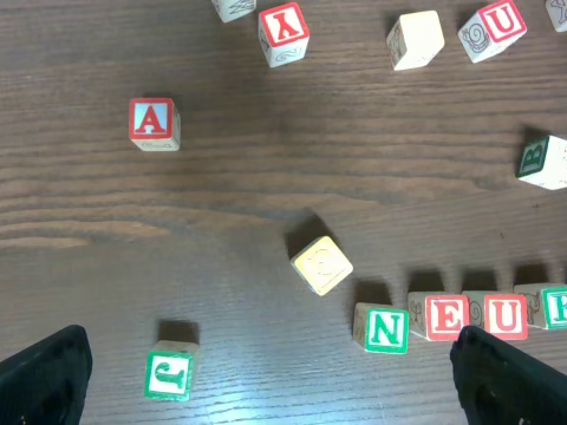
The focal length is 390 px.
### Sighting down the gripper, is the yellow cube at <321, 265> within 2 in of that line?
No

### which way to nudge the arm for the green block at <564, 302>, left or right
Right

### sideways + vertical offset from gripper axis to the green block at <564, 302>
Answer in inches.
Right 7.9 in, down 3.8 in

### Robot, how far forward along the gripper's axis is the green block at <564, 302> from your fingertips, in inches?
5.3 in

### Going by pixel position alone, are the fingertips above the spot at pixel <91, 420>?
Yes

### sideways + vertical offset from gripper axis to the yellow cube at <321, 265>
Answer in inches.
Right 1.4 in, down 2.9 in

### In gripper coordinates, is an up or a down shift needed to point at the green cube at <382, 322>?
Down

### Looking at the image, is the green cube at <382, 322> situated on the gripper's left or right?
Right

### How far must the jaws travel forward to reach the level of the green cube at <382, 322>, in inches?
5.1 in

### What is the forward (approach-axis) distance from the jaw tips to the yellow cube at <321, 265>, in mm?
148 mm

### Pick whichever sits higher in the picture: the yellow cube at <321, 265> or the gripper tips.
The yellow cube at <321, 265>

